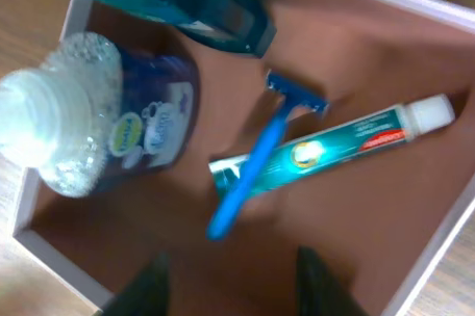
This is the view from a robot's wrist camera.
> In this image, is the blue razor less than 3 inches from the tips of the fingers? Answer yes or no.
No.
> Within 2 inches, is the end effector aimed at the green toothpaste tube? Answer yes or no.
No.
> what's the forward distance to the green toothpaste tube from the fingertips along the tool axis
Use inches.
3.9 inches.
